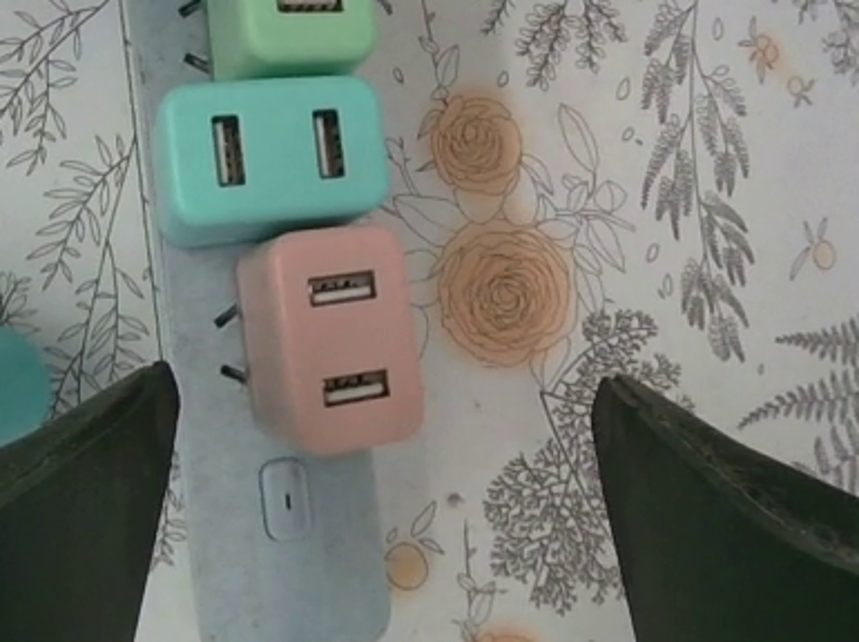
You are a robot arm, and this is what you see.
After mirroring the image top-to-bottom, is the power strip on the right or left side?
Answer:
left
Which side edge of the image is the power strip not close to, left or right?
Answer:
right
